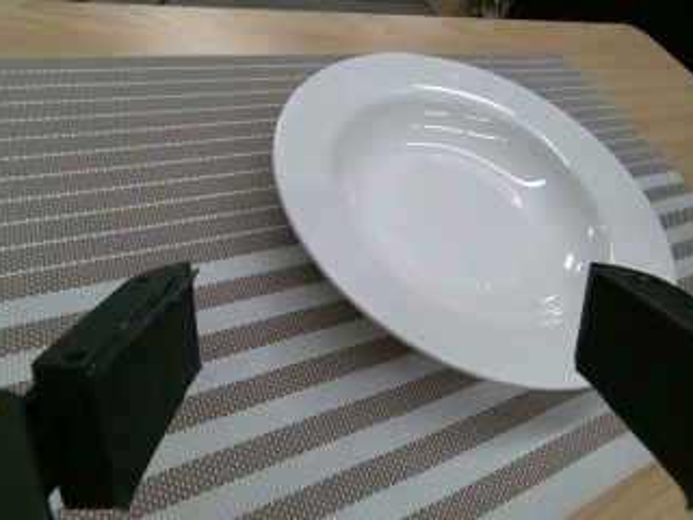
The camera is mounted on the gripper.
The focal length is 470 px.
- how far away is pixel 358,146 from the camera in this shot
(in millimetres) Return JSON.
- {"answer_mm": 245}
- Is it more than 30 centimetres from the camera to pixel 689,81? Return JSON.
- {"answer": true}
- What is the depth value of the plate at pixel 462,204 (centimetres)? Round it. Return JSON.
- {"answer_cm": 26}
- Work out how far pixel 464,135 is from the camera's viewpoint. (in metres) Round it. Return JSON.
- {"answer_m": 0.28}
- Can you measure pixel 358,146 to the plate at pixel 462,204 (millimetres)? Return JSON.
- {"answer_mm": 67}
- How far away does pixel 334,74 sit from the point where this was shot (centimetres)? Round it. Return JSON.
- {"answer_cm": 25}
